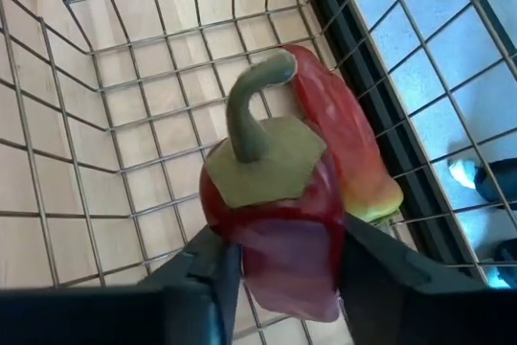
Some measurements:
i need the depth for the red chili located at (295, 192)
Roughly is fine. Use a full sentence.
From where the picture was taken, the red chili located at (295, 192) is about 8 cm away.
Teleop question: on the wrist feed, do I drive up or down to aim at the red chili located at (295, 192)? Use a full sentence.
From the wrist cam's viewpoint, getting the tool on the red chili located at (295, 192) means going up.
